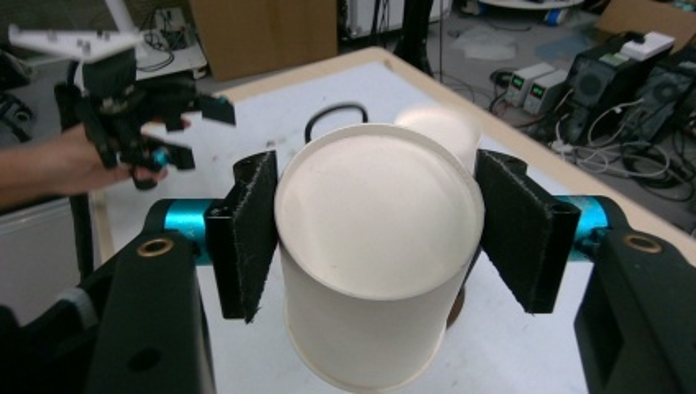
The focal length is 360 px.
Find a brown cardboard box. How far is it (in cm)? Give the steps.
Location: (261, 36)
Edges: (201, 40), (335, 40)
Size in pixels = 335 - 201 = 134 px
Real size ~ 75.2 cm
Distance from the camera = focal length * real size / size in pixels = 360 * 75.2 / 134 = 202.0 cm
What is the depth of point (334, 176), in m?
0.101
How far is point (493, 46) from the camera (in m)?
2.283
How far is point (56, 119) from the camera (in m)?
1.676
